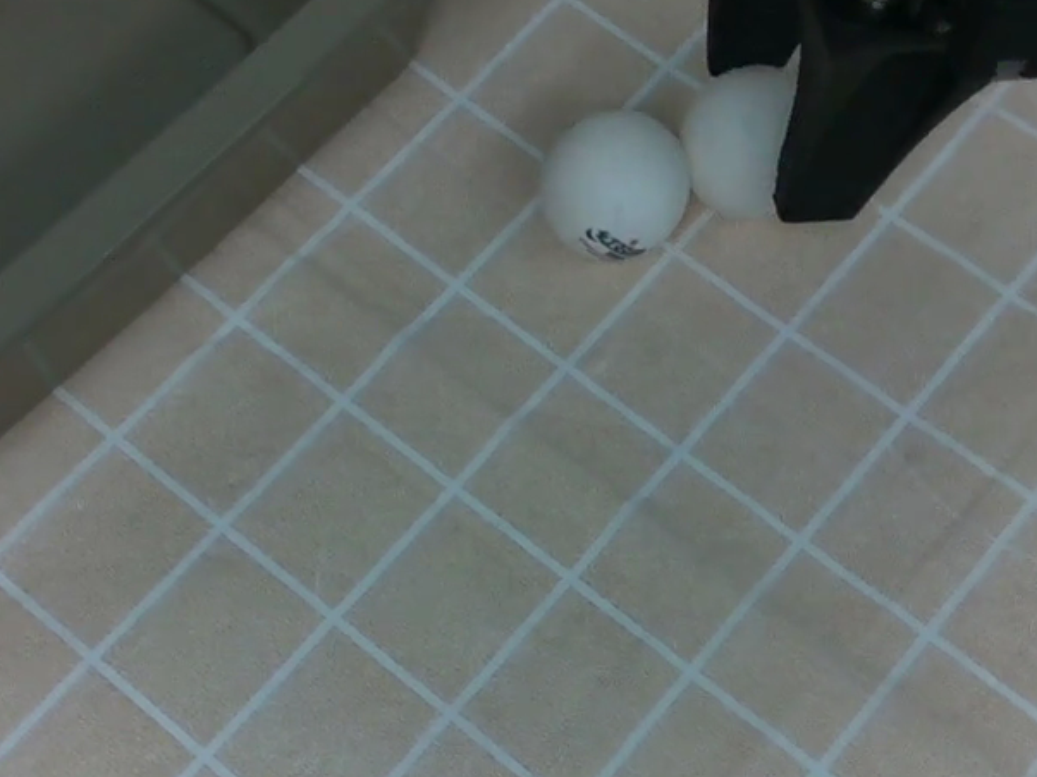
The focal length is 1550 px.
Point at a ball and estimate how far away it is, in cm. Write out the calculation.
Pixel: (613, 174)
Opposite edges: (615, 112), (615, 260)
Size in the image = 260 - 112 = 148 px
Real size: about 3.7 cm
Distance = focal length * real size / size in the image = 1550 * 3.7 / 148 = 38.8 cm
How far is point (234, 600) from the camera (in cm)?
38.9
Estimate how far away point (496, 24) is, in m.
0.451
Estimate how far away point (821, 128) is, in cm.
34.6
